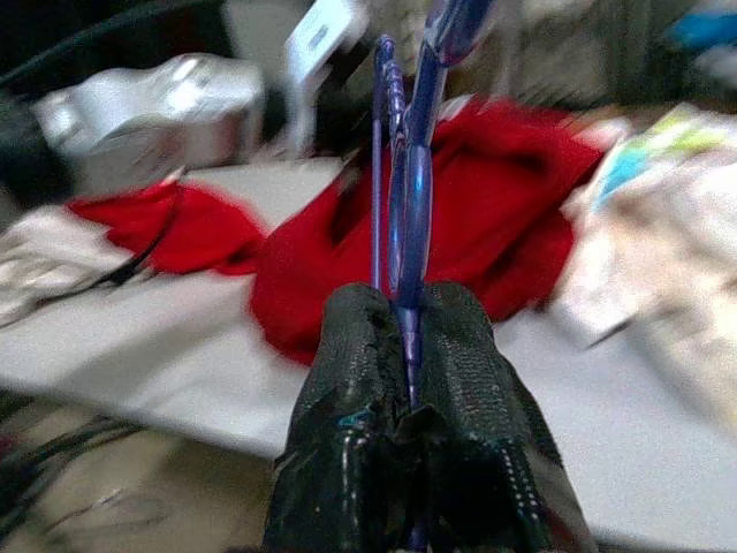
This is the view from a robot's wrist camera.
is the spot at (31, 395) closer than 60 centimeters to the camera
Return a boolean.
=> True
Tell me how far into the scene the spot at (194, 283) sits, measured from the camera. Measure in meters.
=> 0.504
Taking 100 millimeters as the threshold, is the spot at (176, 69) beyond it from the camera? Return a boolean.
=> True
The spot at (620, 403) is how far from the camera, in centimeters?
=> 25.3
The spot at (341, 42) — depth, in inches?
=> 10.2
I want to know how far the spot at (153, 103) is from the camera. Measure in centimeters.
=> 26.3
